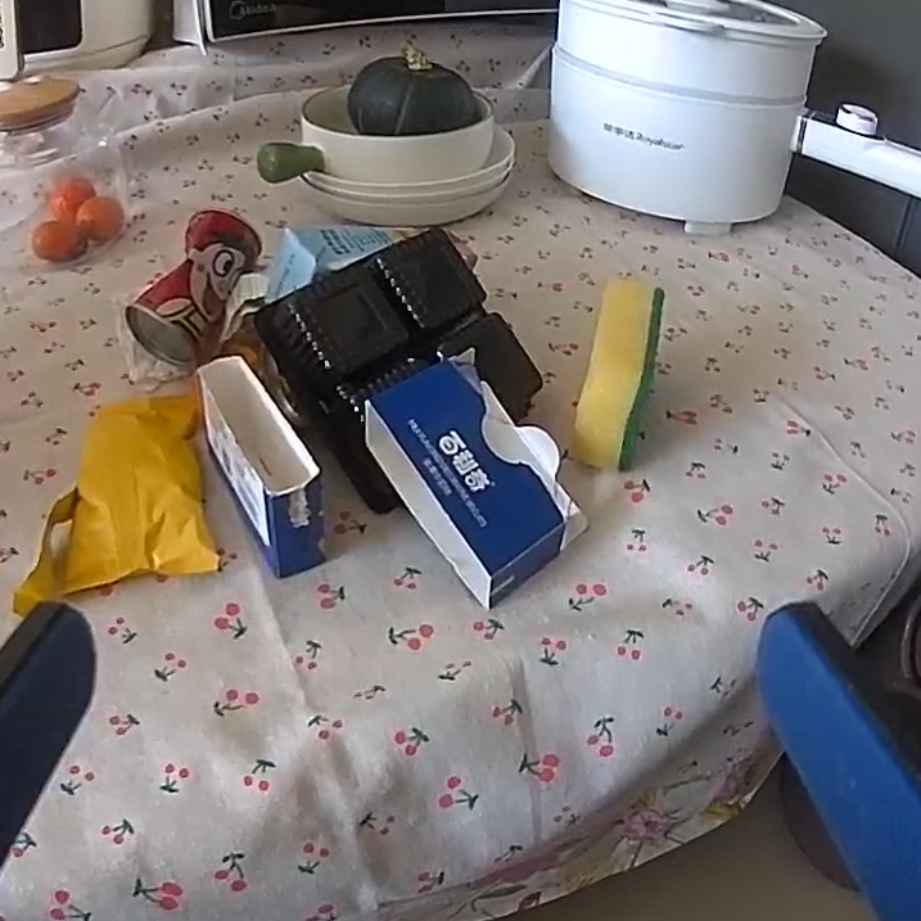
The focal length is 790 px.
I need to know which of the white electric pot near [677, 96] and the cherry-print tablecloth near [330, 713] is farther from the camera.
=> The white electric pot.
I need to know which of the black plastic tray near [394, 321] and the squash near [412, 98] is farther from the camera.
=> The squash.
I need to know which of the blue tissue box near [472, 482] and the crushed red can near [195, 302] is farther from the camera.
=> The crushed red can.
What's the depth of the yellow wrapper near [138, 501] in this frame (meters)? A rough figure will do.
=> 0.34 m.
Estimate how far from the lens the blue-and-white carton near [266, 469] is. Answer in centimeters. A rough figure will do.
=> 31 cm.
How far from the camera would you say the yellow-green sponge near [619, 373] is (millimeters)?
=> 344 mm.
